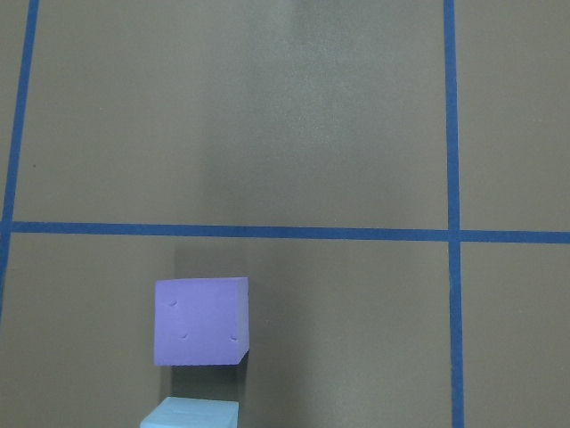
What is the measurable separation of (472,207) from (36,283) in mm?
394

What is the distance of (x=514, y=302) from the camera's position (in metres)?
0.348

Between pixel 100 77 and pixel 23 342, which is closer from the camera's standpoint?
pixel 23 342

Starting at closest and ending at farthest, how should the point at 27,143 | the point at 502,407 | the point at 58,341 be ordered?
the point at 502,407 < the point at 58,341 < the point at 27,143

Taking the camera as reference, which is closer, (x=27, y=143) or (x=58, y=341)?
(x=58, y=341)

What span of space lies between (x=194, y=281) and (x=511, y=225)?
10.68 inches

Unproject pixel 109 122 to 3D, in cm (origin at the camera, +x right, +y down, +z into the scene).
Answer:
(-16.4, -8.4, 38.4)

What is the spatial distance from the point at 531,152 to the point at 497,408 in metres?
0.220

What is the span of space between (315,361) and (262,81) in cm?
25.5

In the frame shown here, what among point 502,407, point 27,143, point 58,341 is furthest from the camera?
point 27,143

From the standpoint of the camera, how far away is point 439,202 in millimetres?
361

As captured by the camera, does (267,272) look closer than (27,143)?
Yes

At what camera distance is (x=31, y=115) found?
38.9 cm

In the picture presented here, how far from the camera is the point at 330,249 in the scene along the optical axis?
0.361 meters

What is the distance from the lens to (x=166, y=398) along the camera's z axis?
1.133ft

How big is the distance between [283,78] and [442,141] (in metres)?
0.155

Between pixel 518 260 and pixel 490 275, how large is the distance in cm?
2.8

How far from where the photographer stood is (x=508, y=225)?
356mm

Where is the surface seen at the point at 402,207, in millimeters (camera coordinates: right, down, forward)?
(103, -5, 362)

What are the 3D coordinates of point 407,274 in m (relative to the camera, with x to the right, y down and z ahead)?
(0.106, 0.053, 0.355)

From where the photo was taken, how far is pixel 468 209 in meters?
0.359

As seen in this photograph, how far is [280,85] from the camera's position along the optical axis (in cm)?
38.1

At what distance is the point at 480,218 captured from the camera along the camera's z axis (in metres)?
0.358
